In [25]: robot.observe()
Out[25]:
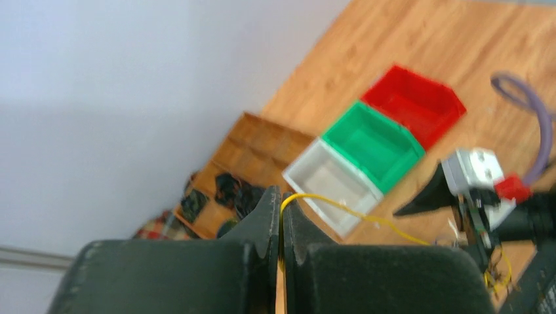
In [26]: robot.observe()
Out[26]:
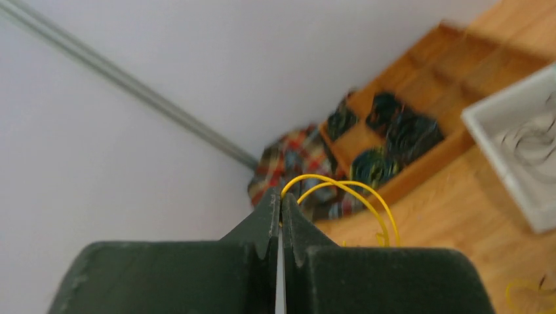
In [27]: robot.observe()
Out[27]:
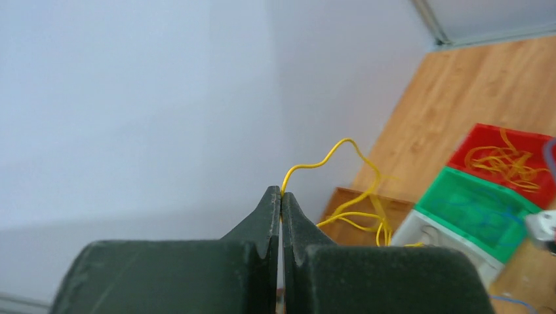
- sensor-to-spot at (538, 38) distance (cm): 71
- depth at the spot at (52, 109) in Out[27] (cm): 53
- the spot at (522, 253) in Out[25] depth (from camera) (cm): 46
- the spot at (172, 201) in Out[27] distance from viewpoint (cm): 67
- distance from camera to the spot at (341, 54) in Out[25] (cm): 83
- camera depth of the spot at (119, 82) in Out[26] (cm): 59
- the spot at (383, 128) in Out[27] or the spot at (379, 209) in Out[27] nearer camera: spot at (379, 209) in Out[27]
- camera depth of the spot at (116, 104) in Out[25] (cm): 59
